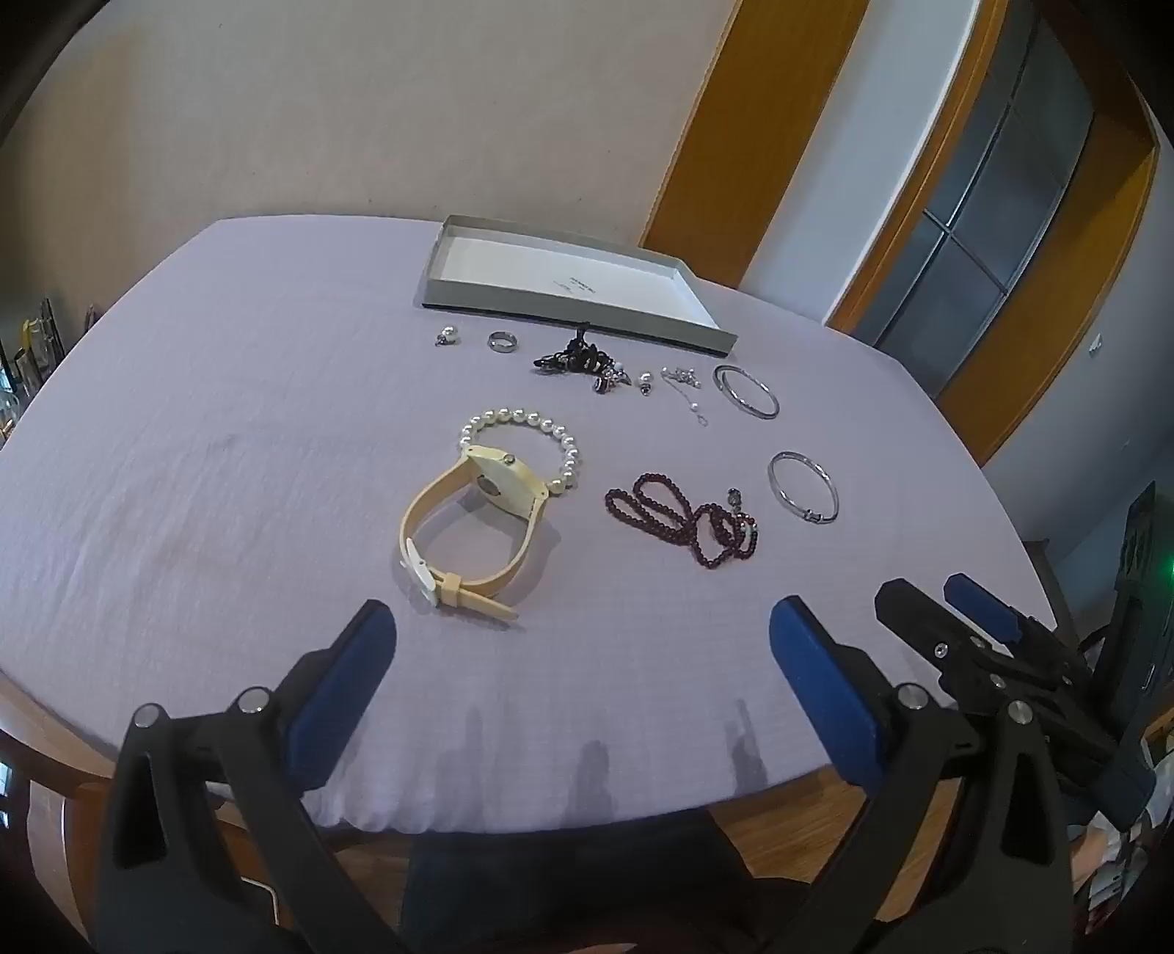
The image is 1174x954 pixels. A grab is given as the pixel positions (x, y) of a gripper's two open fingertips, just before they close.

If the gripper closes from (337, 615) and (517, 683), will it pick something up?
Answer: No

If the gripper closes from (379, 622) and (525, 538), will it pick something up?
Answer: No

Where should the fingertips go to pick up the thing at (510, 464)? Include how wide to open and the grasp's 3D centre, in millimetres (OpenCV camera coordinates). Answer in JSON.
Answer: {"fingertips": [[383, 524], [557, 552]], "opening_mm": 86, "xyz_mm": [-55, 27, 209]}

